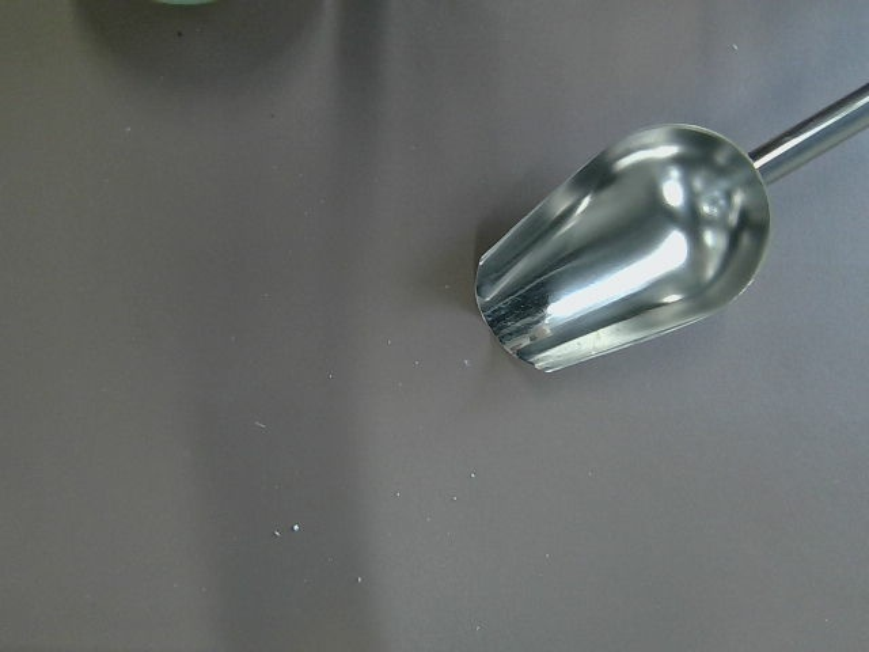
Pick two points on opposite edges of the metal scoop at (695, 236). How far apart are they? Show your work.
Actual span ≈ 9.5 cm
Edge pixels: (637, 133), (731, 299)
Span in pixels = √((731 − 637)² + (299 − 133)²) = 191 px
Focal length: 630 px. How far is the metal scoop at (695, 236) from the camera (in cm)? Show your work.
Depth = focal length × actual span / span in pixels = 630 × 9.5 / 191 = 31.3 cm
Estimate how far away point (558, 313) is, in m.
0.33
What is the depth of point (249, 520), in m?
0.35
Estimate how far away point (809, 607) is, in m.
0.35
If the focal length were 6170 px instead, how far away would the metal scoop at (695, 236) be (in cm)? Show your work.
Depth = focal length × actual span / span in pixels = 6170 × 9.5 / 191 = 306.9 cm
